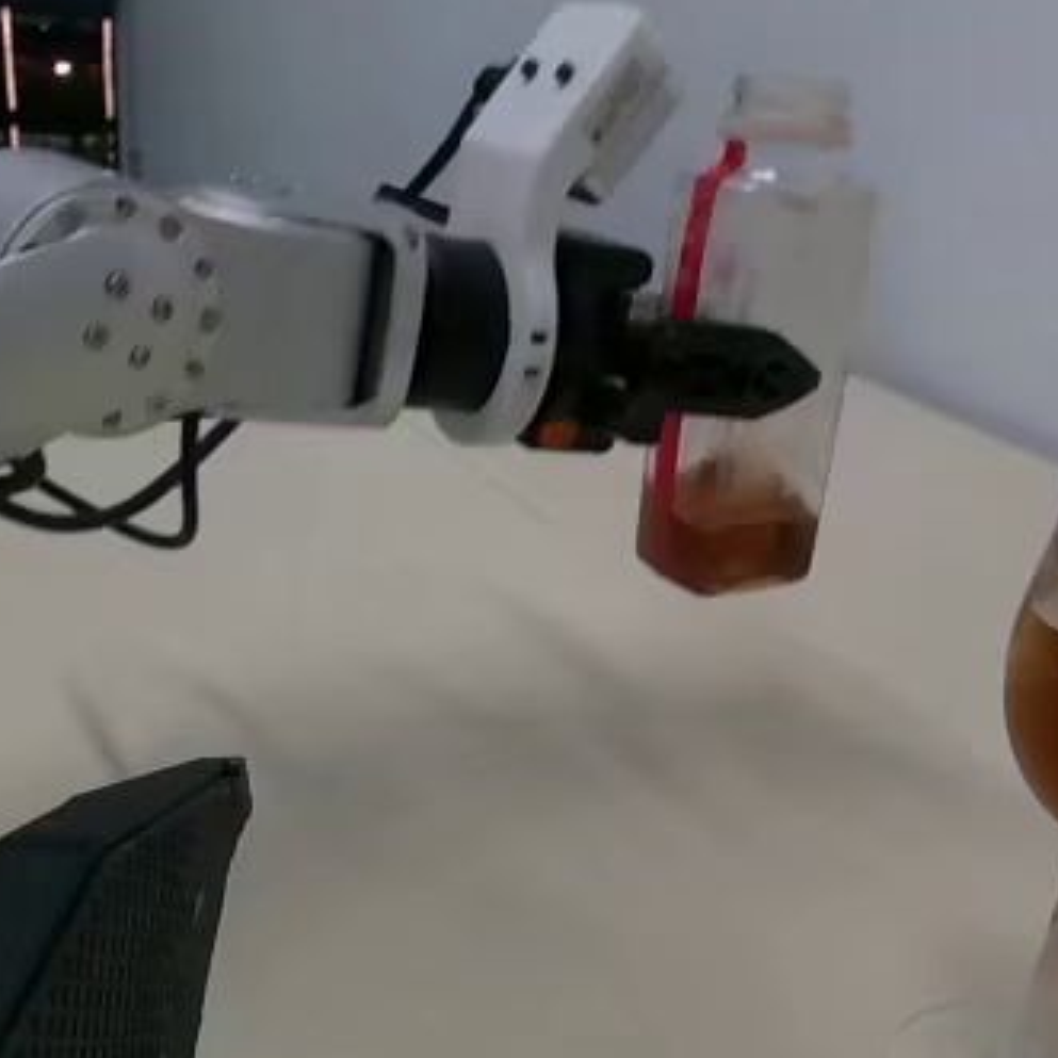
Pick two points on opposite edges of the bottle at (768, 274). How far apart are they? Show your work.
True size ~ 15.6 cm
Opposite edges: (723, 593), (796, 81)
Size in pixels = sqrt((796 - 723)**2 + (593 - 81)**2) = 517 px
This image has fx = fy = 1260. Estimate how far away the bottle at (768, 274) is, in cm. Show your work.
Depth = focal length * true size / size in pixels = 1260 * 15.6 / 517 = 38.0 cm
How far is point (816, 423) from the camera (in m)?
0.401
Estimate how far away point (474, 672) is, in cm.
48.4
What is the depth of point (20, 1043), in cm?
6.4
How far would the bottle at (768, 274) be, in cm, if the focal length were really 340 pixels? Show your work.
Depth = focal length * true size / size in pixels = 340 * 15.6 / 517 = 10.3 cm
